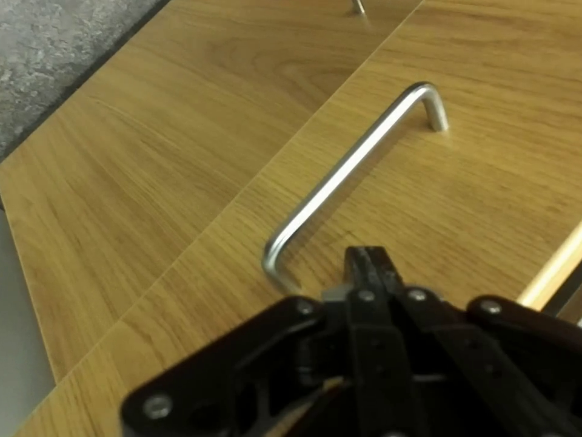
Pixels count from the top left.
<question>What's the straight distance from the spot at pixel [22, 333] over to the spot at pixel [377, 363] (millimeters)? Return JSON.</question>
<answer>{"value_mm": 578}</answer>
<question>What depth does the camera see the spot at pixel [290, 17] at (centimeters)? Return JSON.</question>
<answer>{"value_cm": 50.5}</answer>
